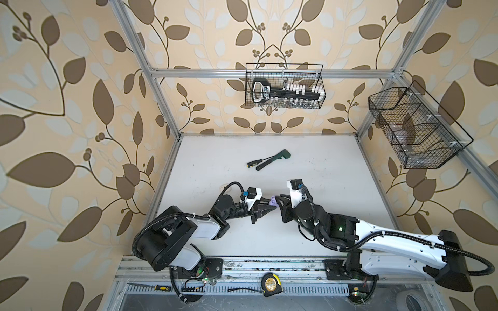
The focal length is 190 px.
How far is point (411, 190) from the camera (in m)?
0.853
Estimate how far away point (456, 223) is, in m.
0.658
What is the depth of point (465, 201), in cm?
64.0
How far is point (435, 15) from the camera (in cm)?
73.8
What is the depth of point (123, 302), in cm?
69.5
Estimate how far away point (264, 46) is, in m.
0.851
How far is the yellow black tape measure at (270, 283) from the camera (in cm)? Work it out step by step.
Edge pixels: (261, 285), (280, 281)
True span ≈ 7.1 cm
Span in the image = √((280 - 261)² + (285 - 281)²) = 19 px
Distance from the camera = focal length × true span / span in the image = 190 × 7.1 / 19 = 71.0 cm
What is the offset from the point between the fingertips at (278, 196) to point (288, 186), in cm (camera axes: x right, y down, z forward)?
2.4, -5.0, -8.6
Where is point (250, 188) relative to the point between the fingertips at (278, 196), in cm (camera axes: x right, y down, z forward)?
-10.2, -4.0, -5.0
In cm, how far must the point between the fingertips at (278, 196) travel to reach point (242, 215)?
15.1
